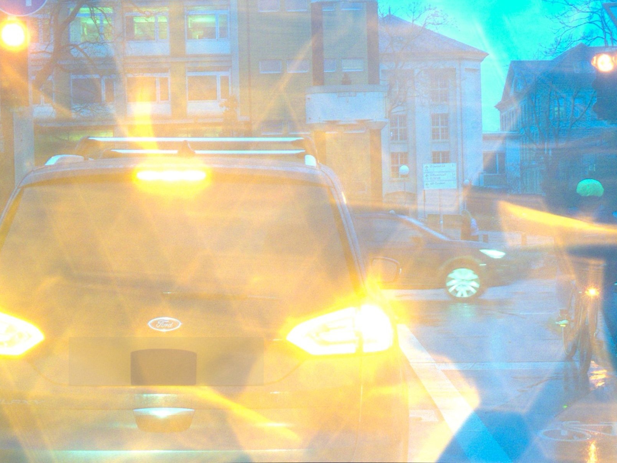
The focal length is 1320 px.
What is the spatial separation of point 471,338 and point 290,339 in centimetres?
815

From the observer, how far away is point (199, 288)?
186 inches

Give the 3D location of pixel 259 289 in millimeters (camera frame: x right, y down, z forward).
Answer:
(-175, 205, 4734)

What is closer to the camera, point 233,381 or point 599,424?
point 233,381

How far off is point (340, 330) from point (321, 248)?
31 centimetres

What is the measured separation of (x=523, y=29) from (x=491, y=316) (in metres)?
4.49

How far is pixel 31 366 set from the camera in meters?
4.76

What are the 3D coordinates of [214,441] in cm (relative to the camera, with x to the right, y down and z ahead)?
(-34, 74, 470)

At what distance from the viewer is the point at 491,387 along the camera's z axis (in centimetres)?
1250

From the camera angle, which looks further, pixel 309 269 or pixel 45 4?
pixel 45 4

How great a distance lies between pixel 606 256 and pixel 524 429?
1.81 meters

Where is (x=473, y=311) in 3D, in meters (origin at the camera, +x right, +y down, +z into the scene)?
(1.58, 0.76, 12.60)

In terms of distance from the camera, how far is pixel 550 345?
41.2ft

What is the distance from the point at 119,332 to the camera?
15.5 ft

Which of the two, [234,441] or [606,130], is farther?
[606,130]

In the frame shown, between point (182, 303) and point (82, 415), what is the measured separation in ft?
1.73

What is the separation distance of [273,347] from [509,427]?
8092 millimetres

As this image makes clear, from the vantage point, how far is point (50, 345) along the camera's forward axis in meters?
4.71

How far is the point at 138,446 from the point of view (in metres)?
4.70

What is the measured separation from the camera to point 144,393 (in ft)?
15.4

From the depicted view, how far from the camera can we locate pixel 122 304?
4742 millimetres

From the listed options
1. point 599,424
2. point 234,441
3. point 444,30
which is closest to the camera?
point 234,441

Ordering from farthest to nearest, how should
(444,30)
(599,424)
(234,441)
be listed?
(444,30)
(599,424)
(234,441)
